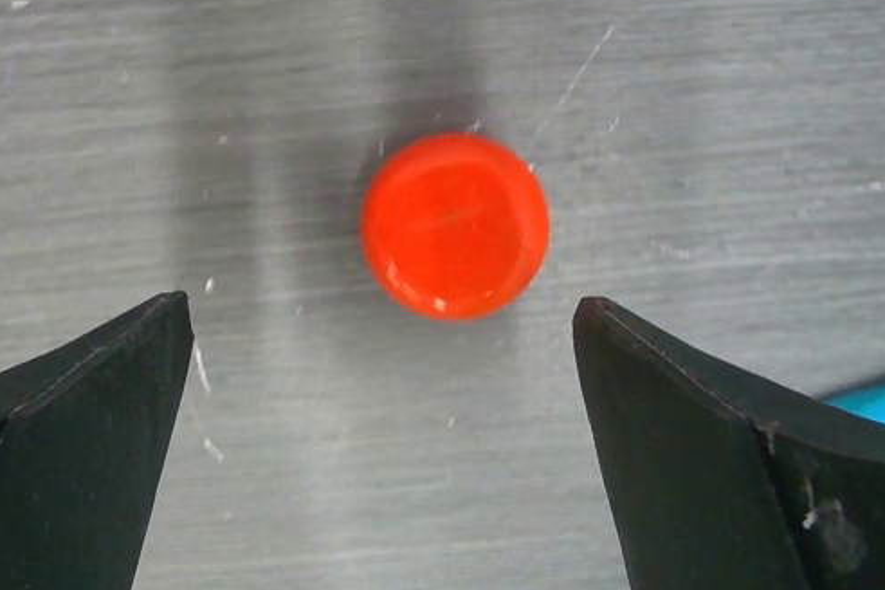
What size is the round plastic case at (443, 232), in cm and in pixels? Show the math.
Real size: about 4.8 cm
Opposite edges: (372, 268), (540, 184)
Apparent size = sqrt((540 - 372)^2 + (268 - 184)^2) = 188 px
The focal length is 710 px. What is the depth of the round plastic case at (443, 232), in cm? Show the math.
Distance from the camera = focal length * real size / apparent size = 710 * 4.8 / 188 = 18.1 cm
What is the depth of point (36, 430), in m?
0.088
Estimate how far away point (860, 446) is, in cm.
6.8
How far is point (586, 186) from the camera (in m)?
0.197
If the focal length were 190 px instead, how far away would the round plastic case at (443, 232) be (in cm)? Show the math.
Distance from the camera = focal length * real size / apparent size = 190 * 4.8 / 188 = 4.9 cm
